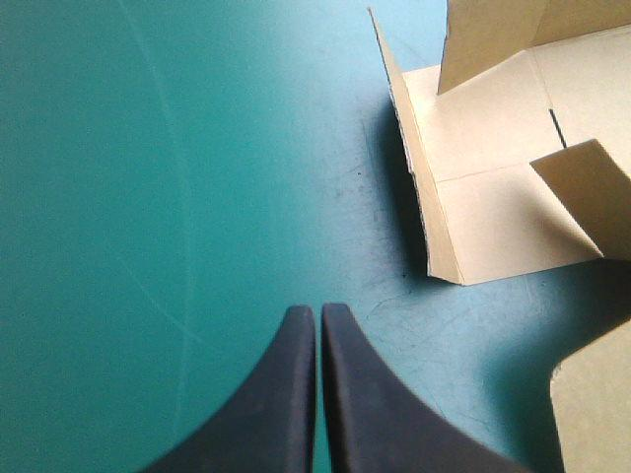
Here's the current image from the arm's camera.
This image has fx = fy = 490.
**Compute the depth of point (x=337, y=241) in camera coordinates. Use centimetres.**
~36.7cm.

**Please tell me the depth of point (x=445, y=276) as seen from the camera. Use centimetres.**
~31.8cm.

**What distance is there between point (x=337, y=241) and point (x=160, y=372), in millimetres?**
~159mm.

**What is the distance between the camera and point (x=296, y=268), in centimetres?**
~36.4cm.

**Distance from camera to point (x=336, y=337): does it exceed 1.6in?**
Yes.

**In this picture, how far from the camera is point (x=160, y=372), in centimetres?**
~35.3cm.

